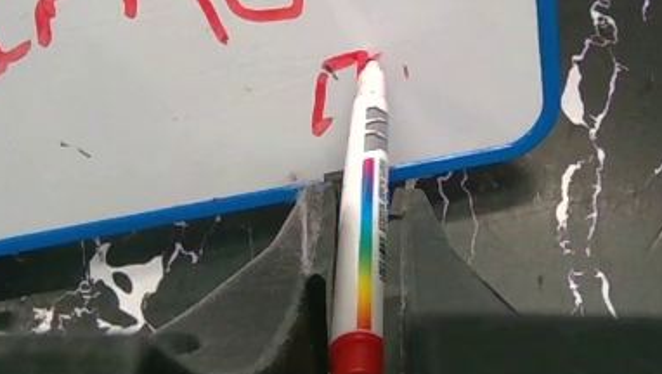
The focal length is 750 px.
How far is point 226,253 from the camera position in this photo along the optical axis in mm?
273

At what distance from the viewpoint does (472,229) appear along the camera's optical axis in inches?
10.34

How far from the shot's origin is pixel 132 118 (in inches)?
9.34

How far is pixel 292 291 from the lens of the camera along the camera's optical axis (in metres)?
0.09

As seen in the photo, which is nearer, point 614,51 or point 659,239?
point 659,239

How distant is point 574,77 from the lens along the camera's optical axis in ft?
0.92

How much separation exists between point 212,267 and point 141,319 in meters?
0.03

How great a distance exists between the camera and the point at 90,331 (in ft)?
0.88

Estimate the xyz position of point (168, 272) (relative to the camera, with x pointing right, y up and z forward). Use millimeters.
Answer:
(-56, -29, 273)

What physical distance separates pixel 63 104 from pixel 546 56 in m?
0.15

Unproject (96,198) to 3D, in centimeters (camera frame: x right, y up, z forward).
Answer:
(-7.5, -0.3, 25.1)

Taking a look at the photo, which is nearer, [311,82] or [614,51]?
[311,82]

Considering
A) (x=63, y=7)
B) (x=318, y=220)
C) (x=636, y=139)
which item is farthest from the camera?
(x=636, y=139)

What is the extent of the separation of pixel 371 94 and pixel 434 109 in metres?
0.04

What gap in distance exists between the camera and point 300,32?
0.22 metres

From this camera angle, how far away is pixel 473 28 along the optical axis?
0.22 metres

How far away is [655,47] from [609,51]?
0.02 meters

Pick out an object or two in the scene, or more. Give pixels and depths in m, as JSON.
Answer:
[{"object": "white marker", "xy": [369, 161], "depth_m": 0.167}, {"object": "small red stroke", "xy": [319, 118], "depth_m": 0.238}, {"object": "board", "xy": [106, 144], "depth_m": 0.242}]
